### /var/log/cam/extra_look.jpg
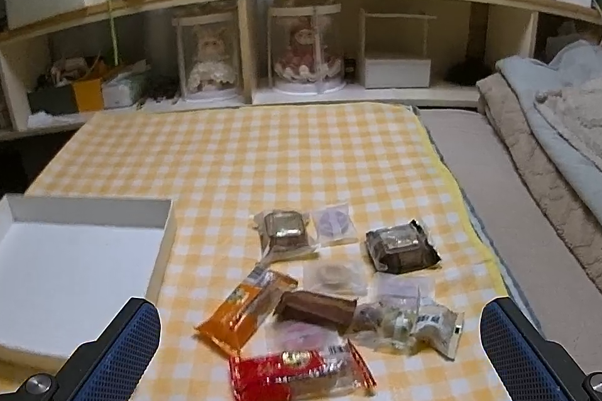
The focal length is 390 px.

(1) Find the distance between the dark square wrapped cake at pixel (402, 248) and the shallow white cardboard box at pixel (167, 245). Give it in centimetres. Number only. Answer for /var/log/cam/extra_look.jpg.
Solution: 30.8
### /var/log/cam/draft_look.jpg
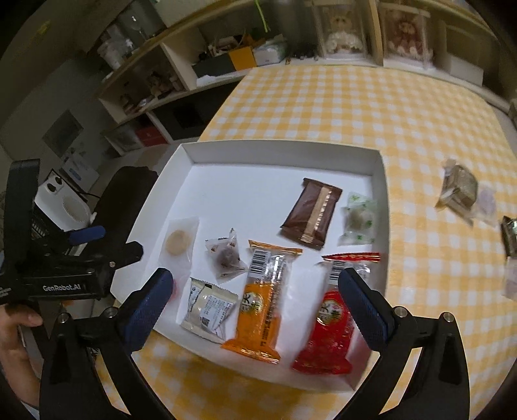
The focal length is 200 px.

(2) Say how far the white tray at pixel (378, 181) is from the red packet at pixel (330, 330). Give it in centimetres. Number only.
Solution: 18.1
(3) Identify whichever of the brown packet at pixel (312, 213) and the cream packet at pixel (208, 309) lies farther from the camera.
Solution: brown packet
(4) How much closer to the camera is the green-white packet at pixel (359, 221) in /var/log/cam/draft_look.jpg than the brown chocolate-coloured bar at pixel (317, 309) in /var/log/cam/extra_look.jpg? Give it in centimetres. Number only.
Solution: 20.9
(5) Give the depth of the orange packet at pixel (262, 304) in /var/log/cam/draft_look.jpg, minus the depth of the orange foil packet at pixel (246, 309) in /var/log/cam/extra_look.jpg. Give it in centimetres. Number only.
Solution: -22.3
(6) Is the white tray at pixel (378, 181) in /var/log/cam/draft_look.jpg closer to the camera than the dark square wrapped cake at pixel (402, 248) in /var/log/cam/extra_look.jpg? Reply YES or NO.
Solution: YES
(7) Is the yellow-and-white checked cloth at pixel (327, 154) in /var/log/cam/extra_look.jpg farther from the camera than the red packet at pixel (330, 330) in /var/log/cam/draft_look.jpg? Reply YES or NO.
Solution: YES
